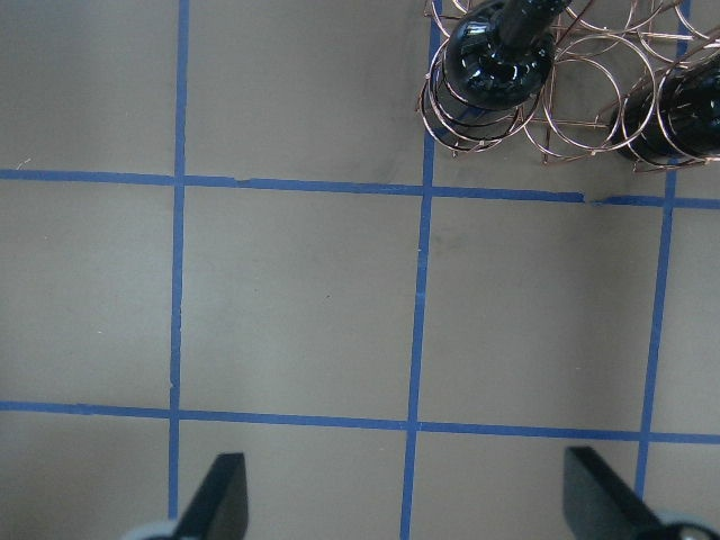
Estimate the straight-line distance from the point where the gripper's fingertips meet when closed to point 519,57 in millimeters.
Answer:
264

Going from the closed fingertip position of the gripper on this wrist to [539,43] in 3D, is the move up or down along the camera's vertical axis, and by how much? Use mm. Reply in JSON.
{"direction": "up", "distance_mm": 198}

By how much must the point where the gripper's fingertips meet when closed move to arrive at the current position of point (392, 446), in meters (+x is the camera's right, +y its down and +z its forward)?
(0.015, 0.125, 0.377)

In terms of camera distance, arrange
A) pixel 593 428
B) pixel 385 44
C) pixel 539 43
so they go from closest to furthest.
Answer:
pixel 539 43
pixel 385 44
pixel 593 428

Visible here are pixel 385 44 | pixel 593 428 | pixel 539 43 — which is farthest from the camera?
pixel 593 428

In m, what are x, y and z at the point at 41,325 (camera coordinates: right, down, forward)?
(-0.333, 0.060, 0.530)

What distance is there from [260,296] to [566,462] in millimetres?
414

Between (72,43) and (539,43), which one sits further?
(72,43)

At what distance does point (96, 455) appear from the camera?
0.54 m

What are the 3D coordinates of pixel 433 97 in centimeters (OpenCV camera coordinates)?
(5.2, -13.2, 40.6)

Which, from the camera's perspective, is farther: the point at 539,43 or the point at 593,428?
the point at 593,428

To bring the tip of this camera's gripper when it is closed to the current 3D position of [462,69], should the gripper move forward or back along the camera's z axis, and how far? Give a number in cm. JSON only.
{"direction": "forward", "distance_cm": 18.2}

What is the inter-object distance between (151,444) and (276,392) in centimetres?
14.3

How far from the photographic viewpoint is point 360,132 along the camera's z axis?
50.8cm

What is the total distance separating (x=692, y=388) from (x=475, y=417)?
22.2 centimetres

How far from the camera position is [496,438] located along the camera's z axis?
0.53 metres

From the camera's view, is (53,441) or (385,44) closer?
(385,44)

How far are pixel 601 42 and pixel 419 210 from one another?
0.24 meters

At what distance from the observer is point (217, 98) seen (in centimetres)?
50.6

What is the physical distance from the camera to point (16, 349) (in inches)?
20.96

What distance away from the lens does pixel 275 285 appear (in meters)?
0.52

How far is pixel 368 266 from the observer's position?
0.52 m

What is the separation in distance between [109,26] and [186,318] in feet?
0.97

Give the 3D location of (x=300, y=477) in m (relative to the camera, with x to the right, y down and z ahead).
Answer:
(-0.069, 0.220, 0.541)

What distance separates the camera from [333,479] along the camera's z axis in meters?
0.54

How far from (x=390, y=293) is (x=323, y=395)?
0.13 m

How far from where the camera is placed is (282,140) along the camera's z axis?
20.04 inches
